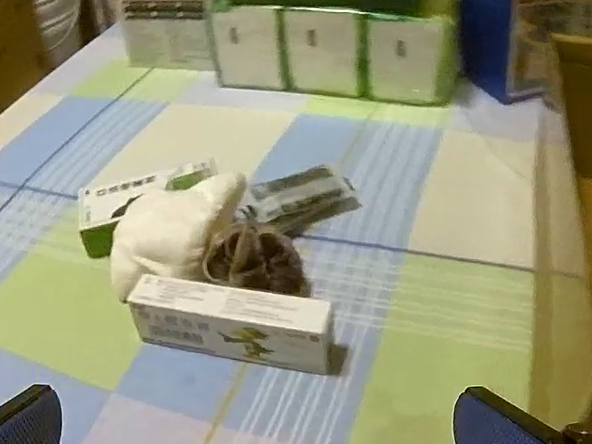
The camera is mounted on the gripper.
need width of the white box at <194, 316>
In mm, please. 45 millimeters.
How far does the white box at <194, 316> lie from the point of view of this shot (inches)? 14.2 inches.
